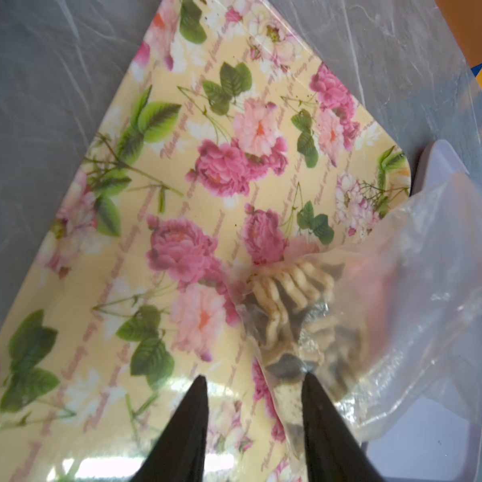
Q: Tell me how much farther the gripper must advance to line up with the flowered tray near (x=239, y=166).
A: 9.3 cm
